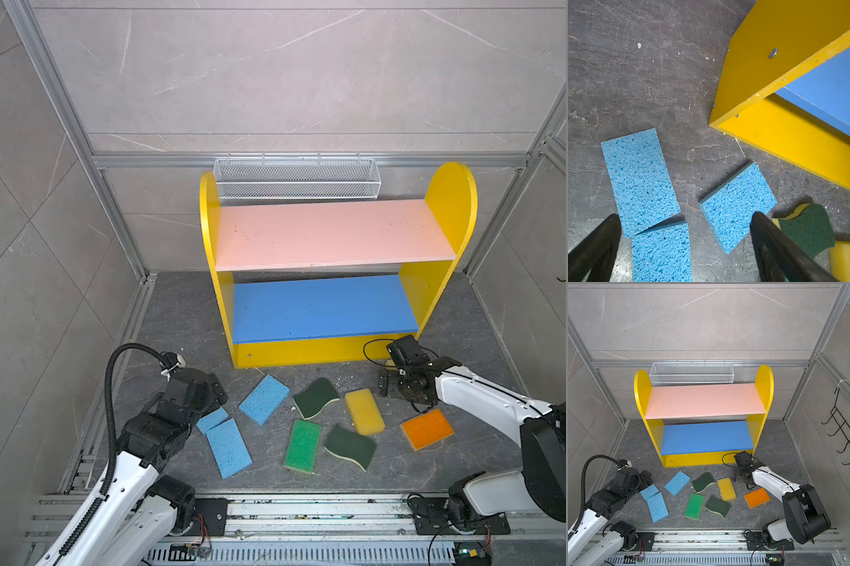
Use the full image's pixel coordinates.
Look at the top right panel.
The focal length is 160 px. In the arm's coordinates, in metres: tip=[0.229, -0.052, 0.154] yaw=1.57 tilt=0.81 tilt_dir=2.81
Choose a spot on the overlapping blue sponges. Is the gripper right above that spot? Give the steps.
Overlapping blue sponges: pixel (639, 180)
Going straight down, the gripper lands at: (655, 202)
Error right in the image ≈ -0.023 m
Error up in the image ≈ 0.027 m
Image right, in the arm's axes = (cos(yaw), sin(yaw)) = (cos(1.57), sin(1.57)) = (0.001, 1.000)
Image up, in the arm's axes = (-sin(yaw), cos(yaw)) = (-1.000, 0.001)
Move = error right · image right + error up · image up = -0.023 · (0.001, 1.000) + 0.027 · (-1.000, 0.001) = (-0.027, -0.023) m
New position = tip + move = (0.229, -0.052) + (-0.027, -0.023) = (0.202, -0.075) m
Length of the move = √((-0.027)² + (-0.023)²) = 0.035 m
Lined up (within 0.02 m)? 0.035 ≥ 0.02, so no
